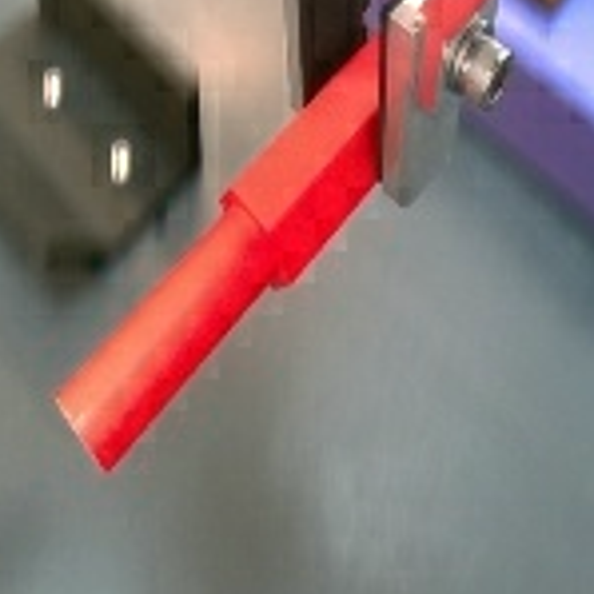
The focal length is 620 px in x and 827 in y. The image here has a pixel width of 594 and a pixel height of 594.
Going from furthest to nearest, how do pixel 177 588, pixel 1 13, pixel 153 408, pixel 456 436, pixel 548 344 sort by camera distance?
pixel 1 13 → pixel 548 344 → pixel 456 436 → pixel 177 588 → pixel 153 408

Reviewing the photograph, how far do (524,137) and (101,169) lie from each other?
21.6cm

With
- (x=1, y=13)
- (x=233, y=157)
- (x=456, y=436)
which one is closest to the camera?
(x=456, y=436)

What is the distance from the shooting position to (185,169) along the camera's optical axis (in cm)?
30.8

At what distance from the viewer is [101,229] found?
29.3cm

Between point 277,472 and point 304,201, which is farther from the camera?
point 277,472

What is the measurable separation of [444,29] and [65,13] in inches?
10.29

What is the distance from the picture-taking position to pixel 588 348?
299 millimetres

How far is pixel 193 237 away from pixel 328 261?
0.213 ft

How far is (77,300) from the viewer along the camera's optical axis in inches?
11.25

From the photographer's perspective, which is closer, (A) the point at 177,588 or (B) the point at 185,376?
(B) the point at 185,376

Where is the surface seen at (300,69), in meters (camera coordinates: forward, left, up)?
(0.151, -0.001, 0.042)

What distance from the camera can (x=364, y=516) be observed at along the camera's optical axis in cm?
26.1

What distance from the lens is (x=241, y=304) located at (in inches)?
5.43

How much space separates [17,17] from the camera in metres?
0.345

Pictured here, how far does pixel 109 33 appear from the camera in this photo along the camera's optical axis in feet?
0.975

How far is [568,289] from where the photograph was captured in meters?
0.311

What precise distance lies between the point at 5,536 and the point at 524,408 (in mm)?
221

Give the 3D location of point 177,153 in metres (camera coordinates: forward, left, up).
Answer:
(0.311, 0.059, 0.054)

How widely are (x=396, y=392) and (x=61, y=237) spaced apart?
0.502 feet

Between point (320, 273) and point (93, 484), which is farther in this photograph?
point (320, 273)

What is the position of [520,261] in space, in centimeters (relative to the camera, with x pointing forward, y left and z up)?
(31.5, -11.6, 1.4)

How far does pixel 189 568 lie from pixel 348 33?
0.168 meters
